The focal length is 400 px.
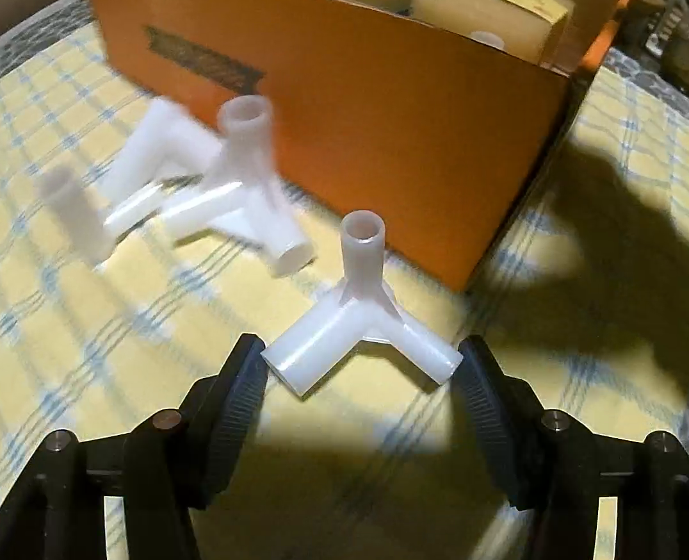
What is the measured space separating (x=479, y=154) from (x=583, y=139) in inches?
6.50

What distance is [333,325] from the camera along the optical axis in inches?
4.66

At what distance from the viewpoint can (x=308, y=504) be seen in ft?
0.346

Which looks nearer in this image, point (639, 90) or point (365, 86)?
point (365, 86)

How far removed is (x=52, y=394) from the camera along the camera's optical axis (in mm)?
113

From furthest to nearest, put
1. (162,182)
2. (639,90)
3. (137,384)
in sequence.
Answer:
(639,90)
(162,182)
(137,384)

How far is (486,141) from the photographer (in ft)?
0.293

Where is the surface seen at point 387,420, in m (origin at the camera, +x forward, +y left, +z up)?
(0.122, -0.013, -0.045)

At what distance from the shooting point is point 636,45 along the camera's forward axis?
0.334m

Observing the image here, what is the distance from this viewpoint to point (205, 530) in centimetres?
9.9

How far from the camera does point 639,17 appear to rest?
0.302m

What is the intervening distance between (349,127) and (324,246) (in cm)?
5.2

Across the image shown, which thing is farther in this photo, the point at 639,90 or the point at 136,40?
the point at 639,90

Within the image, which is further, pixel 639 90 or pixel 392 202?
pixel 639 90

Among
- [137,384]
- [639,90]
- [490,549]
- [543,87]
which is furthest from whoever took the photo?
[639,90]

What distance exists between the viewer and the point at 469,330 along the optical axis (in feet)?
0.457

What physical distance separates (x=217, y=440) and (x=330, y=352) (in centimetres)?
4.9

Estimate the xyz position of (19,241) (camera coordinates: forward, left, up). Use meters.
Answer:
(0.144, 0.158, 0.014)

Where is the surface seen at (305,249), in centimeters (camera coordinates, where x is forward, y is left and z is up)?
(14.5, 1.4, 1.1)

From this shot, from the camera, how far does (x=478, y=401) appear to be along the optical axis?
0.098 metres

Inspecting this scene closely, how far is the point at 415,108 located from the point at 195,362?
0.345ft

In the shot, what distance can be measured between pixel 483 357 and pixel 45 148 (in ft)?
0.828

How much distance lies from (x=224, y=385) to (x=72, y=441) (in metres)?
0.041
